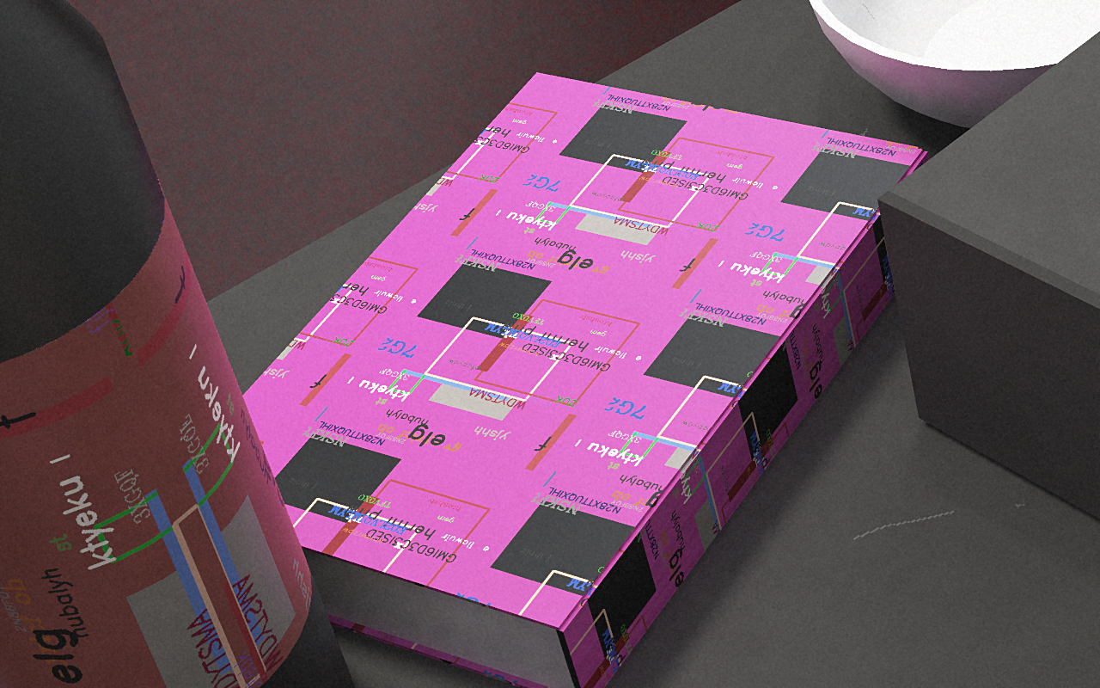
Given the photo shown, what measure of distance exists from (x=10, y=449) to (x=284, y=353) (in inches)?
6.87

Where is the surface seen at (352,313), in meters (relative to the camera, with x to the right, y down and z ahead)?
(-0.051, -0.008, 0.750)

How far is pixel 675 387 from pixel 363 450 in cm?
7.8

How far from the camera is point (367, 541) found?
2.243ft

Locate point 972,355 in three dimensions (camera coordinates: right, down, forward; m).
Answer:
(0.098, 0.003, 0.675)

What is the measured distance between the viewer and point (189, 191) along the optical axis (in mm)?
2325

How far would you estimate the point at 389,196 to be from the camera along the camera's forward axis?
2259 mm

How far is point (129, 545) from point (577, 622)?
110 mm

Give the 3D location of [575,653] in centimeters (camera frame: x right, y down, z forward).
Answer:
(0.6, 7.0, 65.5)

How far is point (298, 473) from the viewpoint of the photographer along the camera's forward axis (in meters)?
0.708

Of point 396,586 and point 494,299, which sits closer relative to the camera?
point 396,586

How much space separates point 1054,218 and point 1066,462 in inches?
2.37

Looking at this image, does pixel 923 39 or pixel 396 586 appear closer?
pixel 396 586

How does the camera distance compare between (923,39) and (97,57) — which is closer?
(97,57)

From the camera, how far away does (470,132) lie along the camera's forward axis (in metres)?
2.300

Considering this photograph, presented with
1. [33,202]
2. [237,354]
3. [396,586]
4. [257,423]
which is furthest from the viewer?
[237,354]

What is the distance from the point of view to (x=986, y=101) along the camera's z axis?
75.1 centimetres

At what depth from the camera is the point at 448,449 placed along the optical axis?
2.304ft

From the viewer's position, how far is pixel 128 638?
61.1 cm

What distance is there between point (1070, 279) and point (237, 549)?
0.189 metres

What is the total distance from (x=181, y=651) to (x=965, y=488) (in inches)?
7.66

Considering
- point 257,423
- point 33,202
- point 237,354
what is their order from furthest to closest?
1. point 237,354
2. point 257,423
3. point 33,202

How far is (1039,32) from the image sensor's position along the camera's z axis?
0.816 metres
